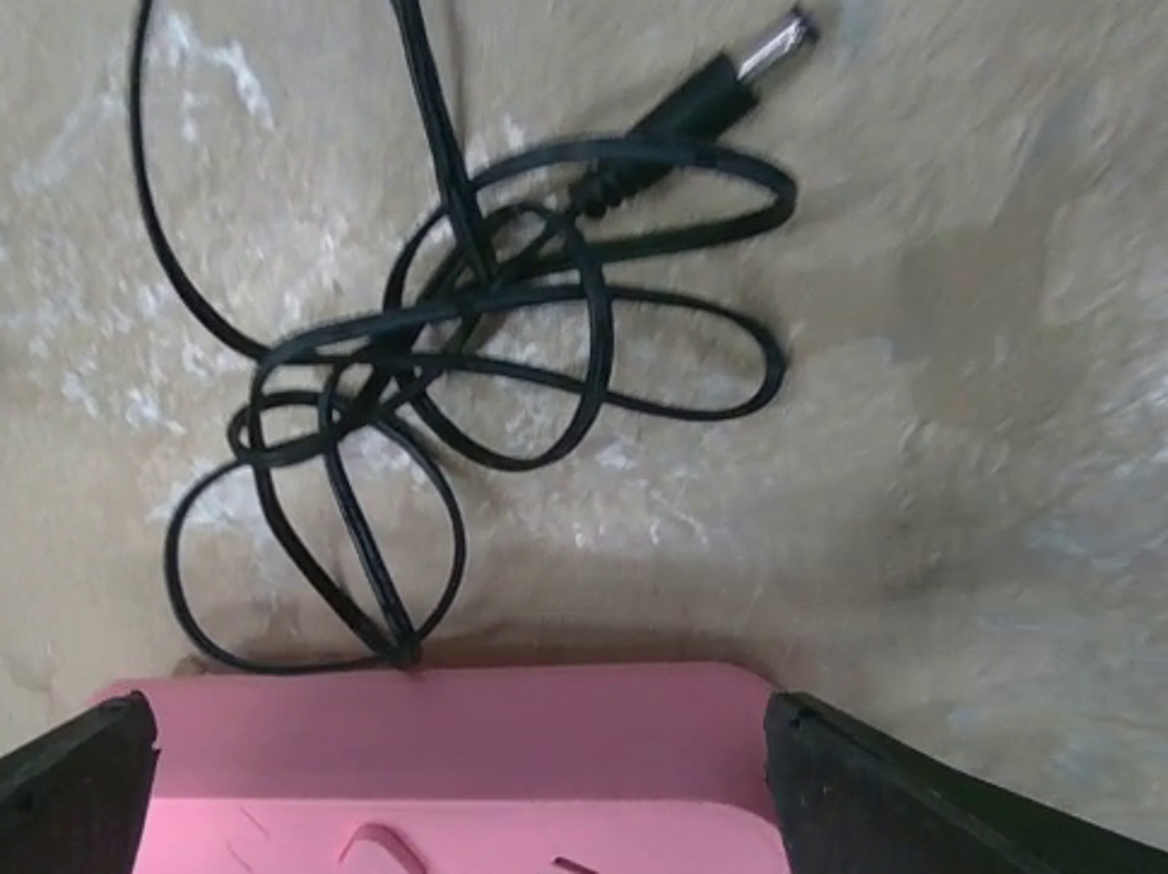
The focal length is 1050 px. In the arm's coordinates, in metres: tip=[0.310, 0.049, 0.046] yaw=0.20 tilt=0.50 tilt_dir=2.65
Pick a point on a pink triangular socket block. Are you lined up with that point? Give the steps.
Pink triangular socket block: at (446, 829)
Where the gripper would land: (551, 581)
Gap right in the picture ≈ -0.003 m
Gap up in the picture ≈ -0.024 m
Picture right, in the arm's axes = (cos(yaw), sin(yaw)) = (cos(0.20), sin(0.20)) = (0.980, 0.199)
Picture up, in the arm's axes = (-sin(yaw), cos(yaw)) = (-0.199, 0.980)
Move = gap right × picture right + gap up × picture up = -0.003 × (0.980, 0.199) + (-0.024) × (-0.199, 0.980) = (0.002, -0.024) m
New position = tip + move = (0.310, 0.049) + (0.002, -0.024) = (0.312, 0.025) m
Length of the move = √(0.002² + (-0.024)²) = 0.024 m
Lined up (within 0.02 m)? 0.024 ≥ 0.02, so no
